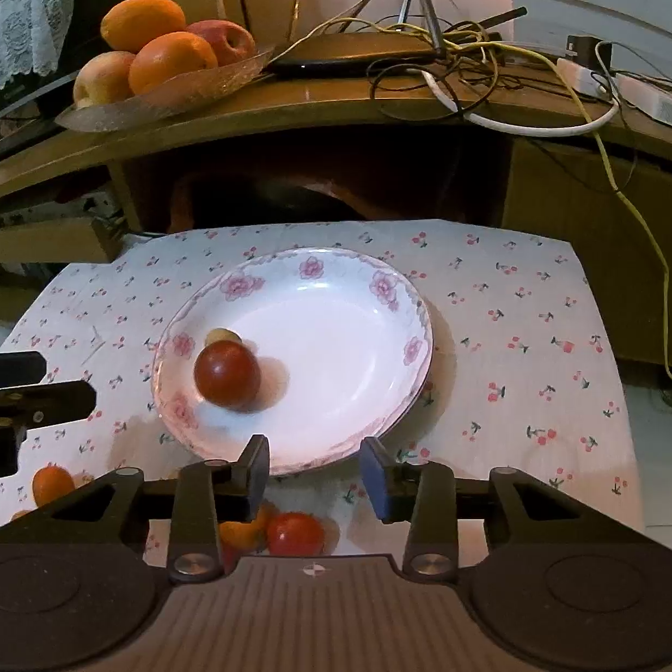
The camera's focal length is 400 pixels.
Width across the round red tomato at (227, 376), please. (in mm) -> 43 mm.
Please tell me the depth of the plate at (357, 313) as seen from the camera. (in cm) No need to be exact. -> 29 cm.
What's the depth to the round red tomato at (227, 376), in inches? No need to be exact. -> 9 in.
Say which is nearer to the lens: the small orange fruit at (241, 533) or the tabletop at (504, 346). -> The small orange fruit.
